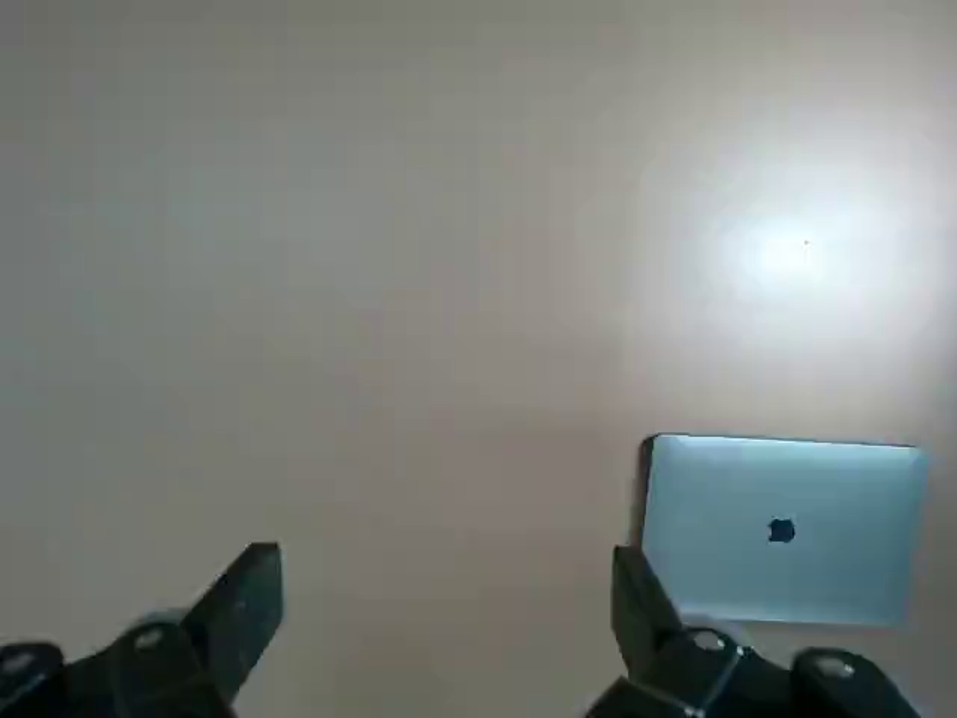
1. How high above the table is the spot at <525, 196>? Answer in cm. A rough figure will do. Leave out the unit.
0
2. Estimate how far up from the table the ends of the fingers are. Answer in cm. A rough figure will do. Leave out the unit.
45
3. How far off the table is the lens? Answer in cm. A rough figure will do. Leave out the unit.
60
